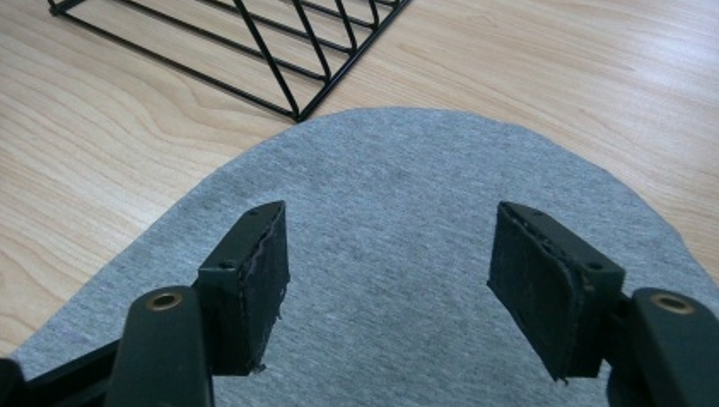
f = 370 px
camera depth of the grey beanie at <398, 195>: 0.173 metres
farther from camera (the wooden table at <552, 67> vs pixel <31, 259>): the wooden table at <552, 67>
Euclidean distance pixel <345, 100> to pixel <456, 127>: 0.064 metres
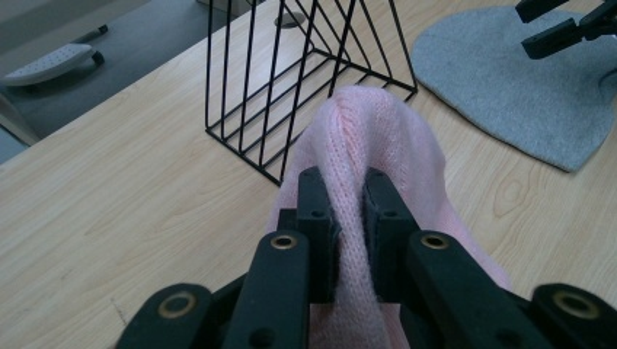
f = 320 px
camera depth of pixel <414, 325>: 0.071 metres
farther from camera (the grey beanie at <510, 87> vs the pink beanie at <379, 137>): the grey beanie
Euclidean distance pixel <130, 146> to the grey beanie at <510, 87>: 0.436 metres
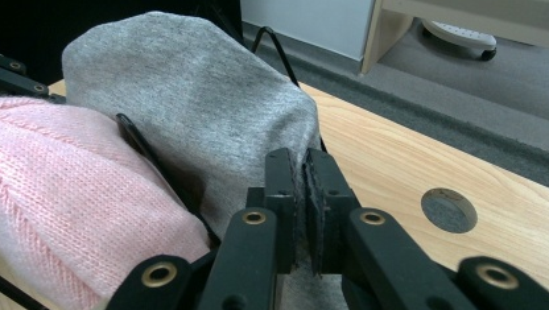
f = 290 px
camera depth of the pink beanie at <78, 187>: 0.096 metres
farther from camera (pixel <153, 227> vs the grey beanie at <193, 103>): the grey beanie at <193, 103>
Euclidean distance the grey beanie at <193, 103> to pixel <153, 227>: 0.050 metres
